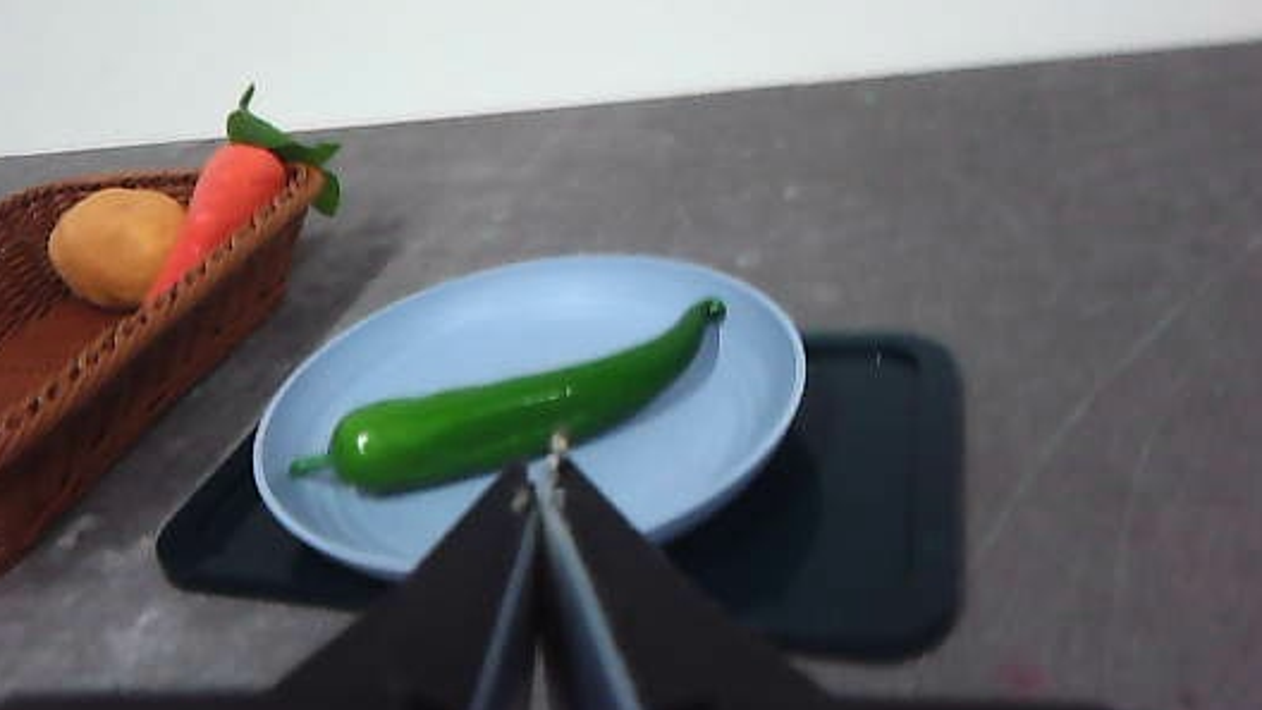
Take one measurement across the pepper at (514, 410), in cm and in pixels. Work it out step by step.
Actual size: about 2.9 cm
Edge pixels: (504, 379), (530, 458)
Size in the image = sqrt((530 - 504)^2 + (458 - 379)^2) = 83 px
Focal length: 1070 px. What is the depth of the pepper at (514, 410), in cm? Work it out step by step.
Distance from the camera = focal length * actual size / size in the image = 1070 * 2.9 / 83 = 37.4 cm
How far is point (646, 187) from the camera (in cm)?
60.9
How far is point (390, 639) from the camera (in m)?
0.086
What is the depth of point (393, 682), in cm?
7.9
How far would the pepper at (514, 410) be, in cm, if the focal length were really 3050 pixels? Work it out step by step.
Distance from the camera = focal length * actual size / size in the image = 3050 * 2.9 / 83 = 106.6 cm
